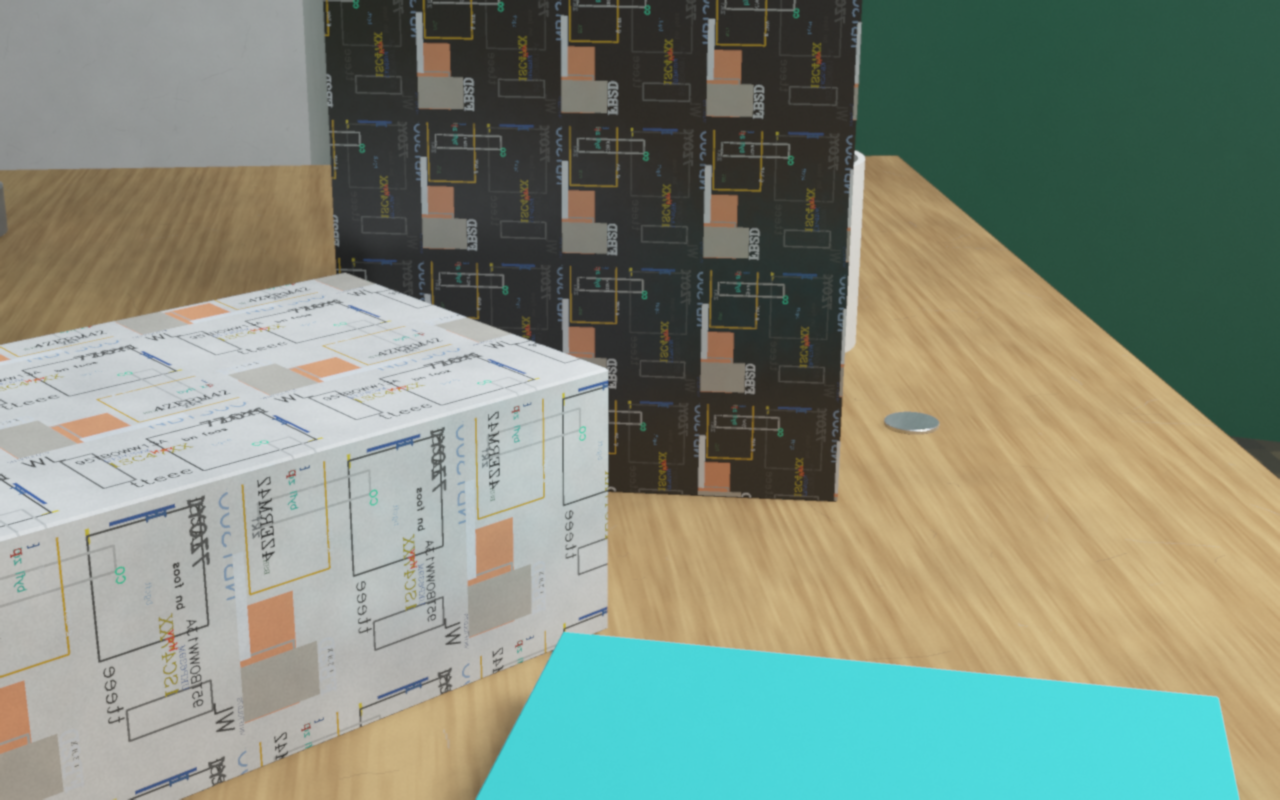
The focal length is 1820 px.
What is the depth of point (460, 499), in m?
0.554
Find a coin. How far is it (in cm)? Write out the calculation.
Pixel: (911, 423)
Edges: (884, 423), (938, 423)
Apparent size = 938 - 884 = 54 px
Physical size ≈ 2.4 cm
Distance = focal length * physical size / apparent size = 1820 * 2.4 / 54 = 80.9 cm
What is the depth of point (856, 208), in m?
0.877
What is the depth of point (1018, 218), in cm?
345.4
